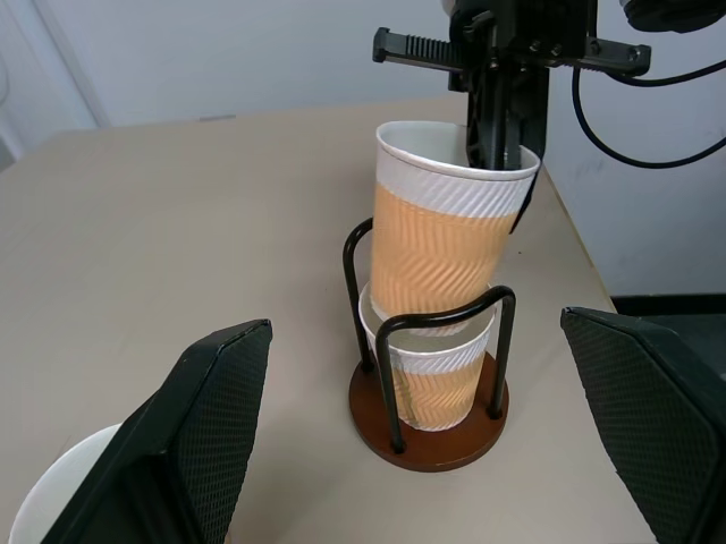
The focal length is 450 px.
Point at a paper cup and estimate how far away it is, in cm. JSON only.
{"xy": [445, 214], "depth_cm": 17.8}
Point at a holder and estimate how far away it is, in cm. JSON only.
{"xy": [404, 447], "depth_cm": 25.8}
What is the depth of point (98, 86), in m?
0.81
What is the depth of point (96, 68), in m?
0.79
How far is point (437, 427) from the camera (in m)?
0.27
